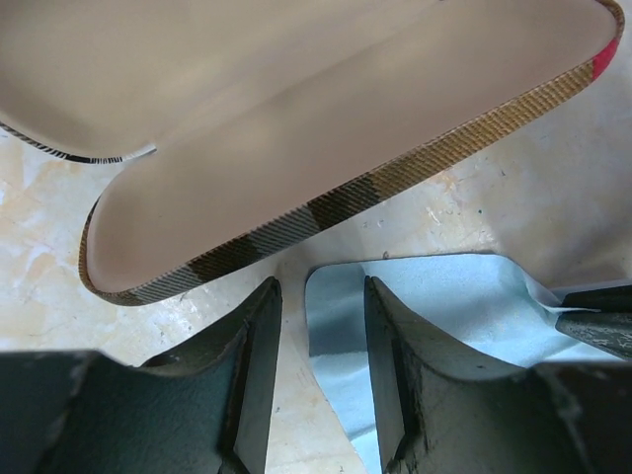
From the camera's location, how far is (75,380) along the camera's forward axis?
0.033m

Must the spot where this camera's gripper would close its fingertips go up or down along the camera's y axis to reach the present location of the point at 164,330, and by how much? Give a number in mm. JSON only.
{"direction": "down", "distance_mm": 18}

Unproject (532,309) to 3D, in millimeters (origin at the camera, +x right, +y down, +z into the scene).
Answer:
(88, 30, 159)

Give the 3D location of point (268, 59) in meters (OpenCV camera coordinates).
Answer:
(-0.019, -0.062, 0.135)

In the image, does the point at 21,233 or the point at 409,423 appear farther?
the point at 21,233

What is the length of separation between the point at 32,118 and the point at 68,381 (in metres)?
0.110

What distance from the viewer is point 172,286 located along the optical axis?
3.78 inches

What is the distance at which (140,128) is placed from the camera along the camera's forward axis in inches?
5.42

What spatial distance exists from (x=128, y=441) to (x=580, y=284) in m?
0.173

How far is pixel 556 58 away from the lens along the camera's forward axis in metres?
0.089

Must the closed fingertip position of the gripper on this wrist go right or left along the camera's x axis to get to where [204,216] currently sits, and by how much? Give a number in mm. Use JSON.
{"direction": "left", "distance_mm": 34}

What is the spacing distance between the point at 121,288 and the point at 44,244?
75 millimetres

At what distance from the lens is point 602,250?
155 mm

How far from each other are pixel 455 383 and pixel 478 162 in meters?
0.118

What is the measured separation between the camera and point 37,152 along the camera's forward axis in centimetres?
13.8

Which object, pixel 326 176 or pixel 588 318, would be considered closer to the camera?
pixel 326 176

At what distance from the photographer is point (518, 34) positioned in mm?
105

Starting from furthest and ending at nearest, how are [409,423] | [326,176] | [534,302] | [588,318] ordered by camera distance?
[534,302]
[588,318]
[326,176]
[409,423]

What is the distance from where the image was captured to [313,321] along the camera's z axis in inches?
6.16

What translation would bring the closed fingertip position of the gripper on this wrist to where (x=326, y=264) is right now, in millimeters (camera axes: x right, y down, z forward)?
(1, -9, 2)

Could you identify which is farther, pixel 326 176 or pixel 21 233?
pixel 21 233

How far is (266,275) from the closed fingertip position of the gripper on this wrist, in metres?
0.023

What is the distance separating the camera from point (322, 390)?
0.163 metres

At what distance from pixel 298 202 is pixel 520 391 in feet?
0.211

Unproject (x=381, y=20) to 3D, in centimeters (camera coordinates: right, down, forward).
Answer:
(2.1, -7.6, 13.4)

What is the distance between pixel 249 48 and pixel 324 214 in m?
0.077

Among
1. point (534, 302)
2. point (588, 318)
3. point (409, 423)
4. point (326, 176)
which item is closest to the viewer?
point (409, 423)
